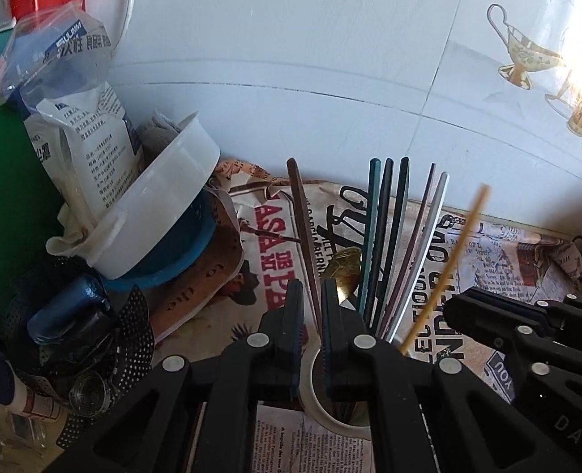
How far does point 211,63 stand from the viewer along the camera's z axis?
24.9 cm

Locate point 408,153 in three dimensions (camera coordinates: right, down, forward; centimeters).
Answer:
(14.2, -10.1, 30.4)

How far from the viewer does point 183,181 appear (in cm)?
20.0

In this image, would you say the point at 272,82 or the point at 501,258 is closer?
the point at 272,82

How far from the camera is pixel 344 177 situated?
0.347m

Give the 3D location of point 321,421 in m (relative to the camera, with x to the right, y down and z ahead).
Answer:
(0.018, 0.126, 0.156)

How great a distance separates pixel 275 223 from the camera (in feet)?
1.212

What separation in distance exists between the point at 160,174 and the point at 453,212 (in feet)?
1.146

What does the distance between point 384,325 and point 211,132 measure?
0.290 metres

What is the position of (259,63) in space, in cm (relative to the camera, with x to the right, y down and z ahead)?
(-3.7, -17.8, 24.6)

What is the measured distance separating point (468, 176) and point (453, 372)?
33.9cm

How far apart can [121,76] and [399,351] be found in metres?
0.392

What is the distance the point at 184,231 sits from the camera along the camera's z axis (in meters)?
0.280

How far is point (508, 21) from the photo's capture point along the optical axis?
0.143 m

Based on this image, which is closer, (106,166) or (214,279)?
(106,166)

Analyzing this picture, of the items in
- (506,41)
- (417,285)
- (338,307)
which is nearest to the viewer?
(338,307)

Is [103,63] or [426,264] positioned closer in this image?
[103,63]

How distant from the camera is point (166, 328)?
24.6 centimetres

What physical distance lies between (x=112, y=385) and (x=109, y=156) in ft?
0.672

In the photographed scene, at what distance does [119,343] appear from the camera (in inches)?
8.36

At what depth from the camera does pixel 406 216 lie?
34.4cm

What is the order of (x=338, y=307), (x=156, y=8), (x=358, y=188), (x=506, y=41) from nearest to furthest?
(x=338, y=307), (x=506, y=41), (x=156, y=8), (x=358, y=188)

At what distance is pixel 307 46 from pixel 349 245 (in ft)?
0.813
